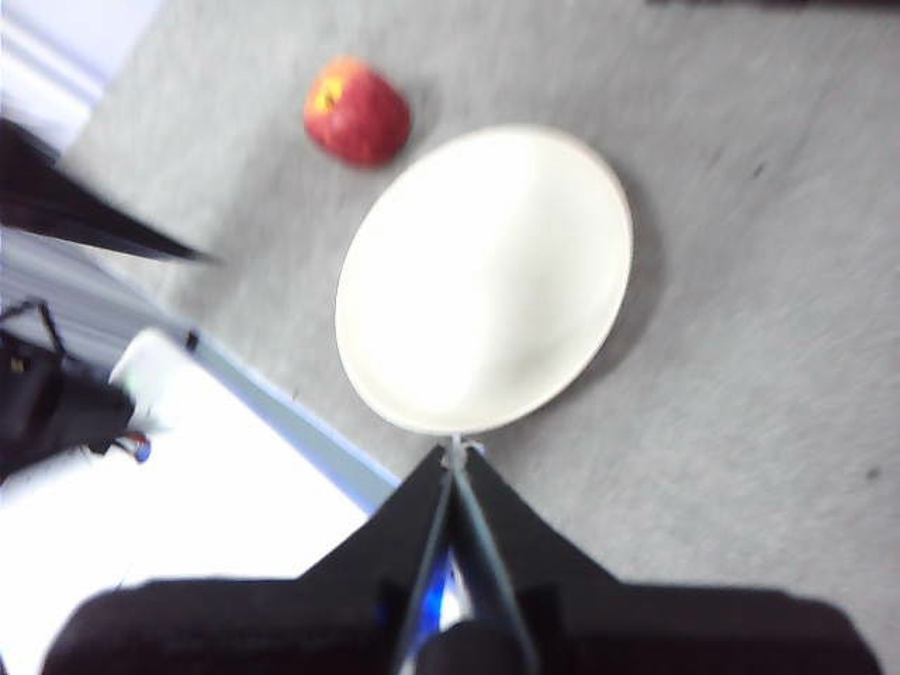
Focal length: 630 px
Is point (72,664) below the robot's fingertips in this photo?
yes
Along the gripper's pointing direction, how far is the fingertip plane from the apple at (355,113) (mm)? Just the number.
354
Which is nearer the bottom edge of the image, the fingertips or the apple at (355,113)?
the fingertips
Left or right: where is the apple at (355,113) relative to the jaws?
left
